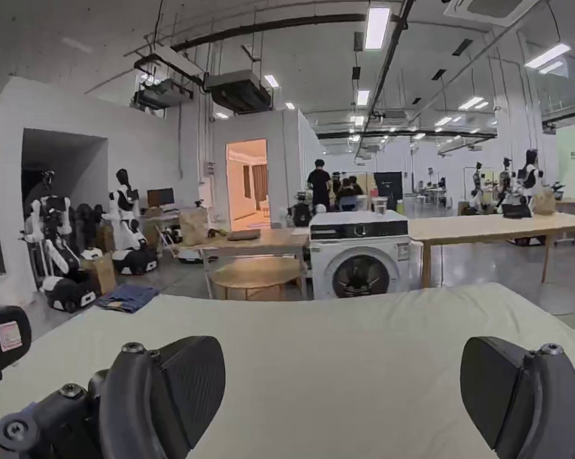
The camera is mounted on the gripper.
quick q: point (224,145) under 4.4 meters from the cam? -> Nope
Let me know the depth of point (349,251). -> Approximately 1.47 meters
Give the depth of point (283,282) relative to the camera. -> Approximately 1.78 meters
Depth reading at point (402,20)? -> Approximately 2.82 meters
